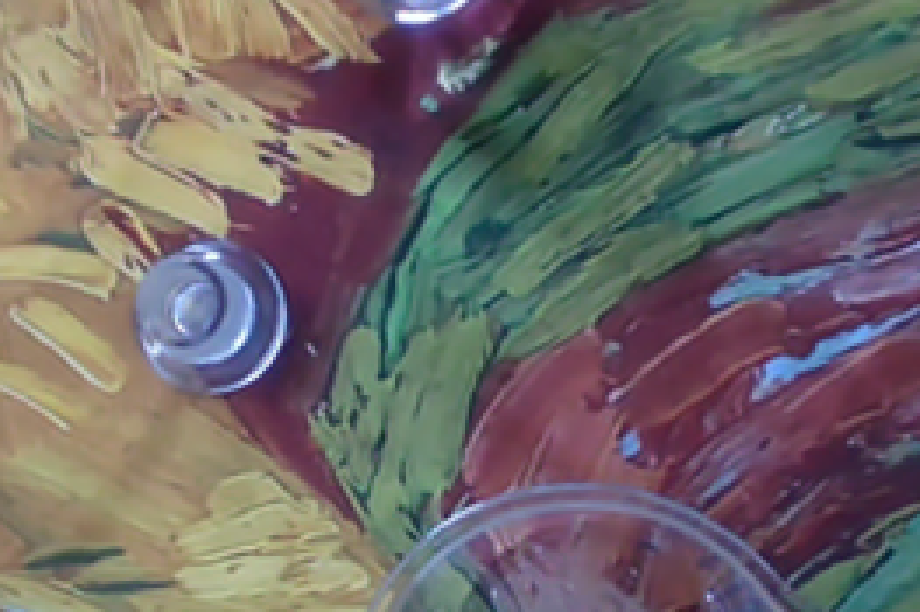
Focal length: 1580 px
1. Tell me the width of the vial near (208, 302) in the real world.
0.036 meters.
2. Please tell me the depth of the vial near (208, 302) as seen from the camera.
0.387 meters.
